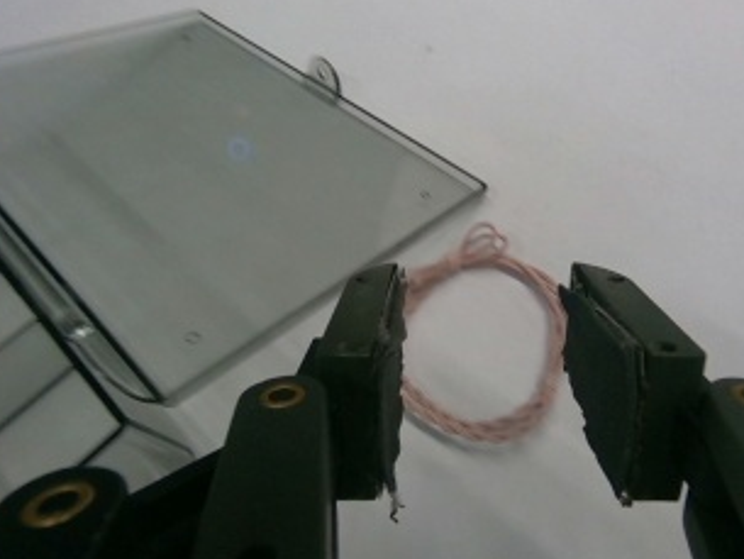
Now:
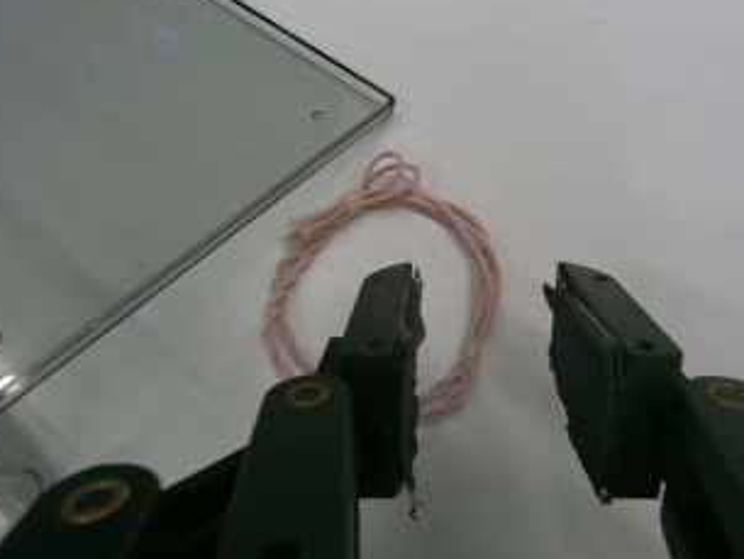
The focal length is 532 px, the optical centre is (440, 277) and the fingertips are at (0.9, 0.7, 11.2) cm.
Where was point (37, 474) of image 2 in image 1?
[191, 453]
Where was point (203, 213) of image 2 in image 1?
[330, 265]
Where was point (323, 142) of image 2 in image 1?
[428, 216]
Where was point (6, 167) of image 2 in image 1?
[176, 222]
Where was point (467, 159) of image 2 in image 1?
[545, 234]
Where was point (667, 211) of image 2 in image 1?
[712, 278]
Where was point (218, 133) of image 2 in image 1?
[343, 205]
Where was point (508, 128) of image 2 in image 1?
[579, 211]
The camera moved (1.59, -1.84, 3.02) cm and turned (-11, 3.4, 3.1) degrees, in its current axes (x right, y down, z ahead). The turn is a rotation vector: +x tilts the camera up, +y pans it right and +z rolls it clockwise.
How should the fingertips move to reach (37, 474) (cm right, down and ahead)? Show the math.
Same point in image 1: (191, 453)
Lens distortion: small
Corrected for the turn = (191, 453) rotated by (11, -3.4, -3.1) degrees = (171, 362)
Shift in x = 171 − 37 = 134 px
Pixels from centre = 171 − 440 = -269 px
Depth = (focal length × move right − pixels from centre × move ahead) ÷ shift = (532 × 1.59 − (-269) × 3.02) ÷ 134 = (845.88 − (-812.38)) ÷ 134 = 1658.26 ÷ 134 = 12.4 cm
Right of the camera = (x − centre x) × depth ÷ focal length = (37 − 440) × 12.4 ÷ 532 = -9.4 cm
Down from the camera = (y − centre y) × depth ÷ focal length = (474 − 277) × 12.4 ÷ 532 = 4.6 cm
Offset = (right, down, depth) − fingertips = (-9.4, 4.6, 12.4) − (0.9, 0.7, 11.2) = (-10.3, 3.9, 1.2) cm
Would closing now pinch that exact spot? no
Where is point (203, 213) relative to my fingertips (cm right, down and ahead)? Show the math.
Same point in image 1: (330, 265)
Lens distortion: small
Corrected for the turn = (330, 265) rotated by (11, -3.4, -3.1) degrees = (290, 167)
Shift in x = 290 − 203 = 87 px
Pixels from centre = 290 − 440 = -150 px
Depth = (focal length × move right − pixels from centre × move ahead) ÷ shift = (532 × 1.59 − (-150) × 3.02) ÷ 87 = (845.88 − (-453)) ÷ 87 = 1298.88 ÷ 87 = 14.9 cm
Right of the camera = (x − centre x) × depth ÷ focal length = (203 − 440) × 14.9 ÷ 532 = -6.6 cm
Down from the camera = (y − centre y) × depth ÷ focal length = (213 − 277) × 14.9 ÷ 532 = -1.8 cm
Offset = (right, down, depth) − fingertips = (-6.6, -1.8, 14.9) − (0.9, 0.7, 11.2) = (-7.5, -2.5, 3.7) cm
Would closing now pinch that exact spot? no
